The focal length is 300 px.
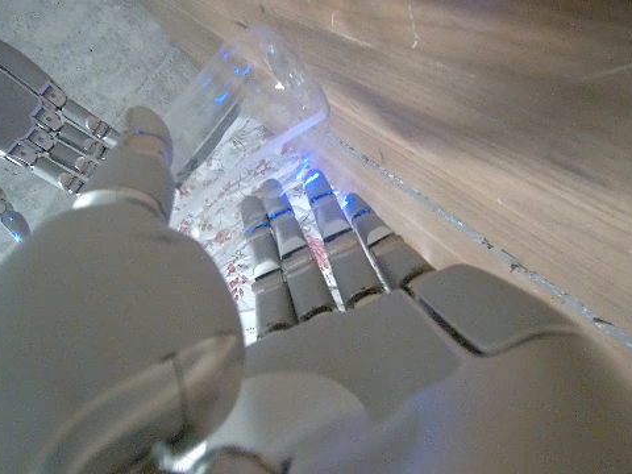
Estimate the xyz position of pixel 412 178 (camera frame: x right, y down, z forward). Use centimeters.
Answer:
(8.4, -4.6, 25.8)

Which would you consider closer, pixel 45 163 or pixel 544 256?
pixel 544 256

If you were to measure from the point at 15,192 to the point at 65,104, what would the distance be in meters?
0.67

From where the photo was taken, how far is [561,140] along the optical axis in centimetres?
11.5

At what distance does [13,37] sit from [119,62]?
0.18 metres

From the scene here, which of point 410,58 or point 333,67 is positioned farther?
point 333,67

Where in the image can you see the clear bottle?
[256,80]

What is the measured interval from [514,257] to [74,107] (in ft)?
1.41

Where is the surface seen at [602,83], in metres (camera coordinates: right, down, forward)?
(0.084, -0.041, 0.089)

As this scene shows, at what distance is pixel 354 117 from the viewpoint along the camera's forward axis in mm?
250

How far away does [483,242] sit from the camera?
0.25 metres

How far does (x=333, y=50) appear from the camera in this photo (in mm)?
190

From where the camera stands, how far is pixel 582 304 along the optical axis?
0.20 meters

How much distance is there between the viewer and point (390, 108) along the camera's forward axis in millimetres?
193

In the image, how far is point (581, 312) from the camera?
21.5cm

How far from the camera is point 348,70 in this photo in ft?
0.64

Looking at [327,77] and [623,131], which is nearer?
[623,131]

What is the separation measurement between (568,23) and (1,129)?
0.40m
